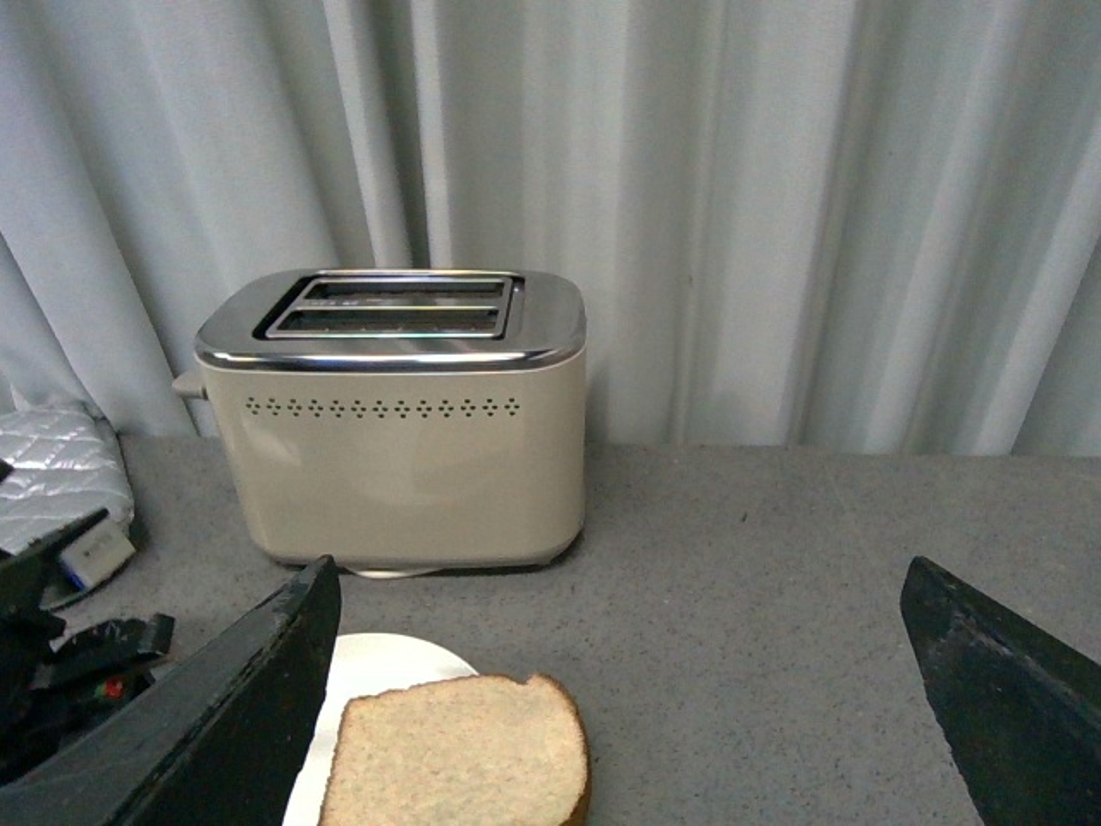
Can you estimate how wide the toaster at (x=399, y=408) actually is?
Approx. 23.4 cm.
